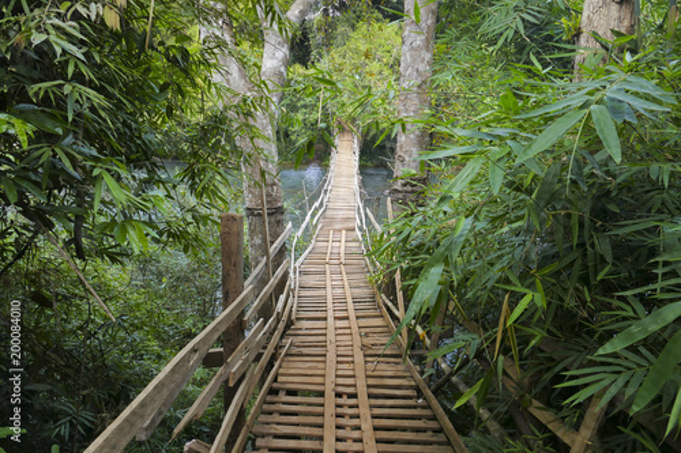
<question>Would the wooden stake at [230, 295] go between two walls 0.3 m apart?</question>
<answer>Yes</answer>
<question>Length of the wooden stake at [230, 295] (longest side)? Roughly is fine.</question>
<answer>163 cm.</answer>
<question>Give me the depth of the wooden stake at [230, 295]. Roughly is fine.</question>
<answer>Close to 339 cm.</answer>
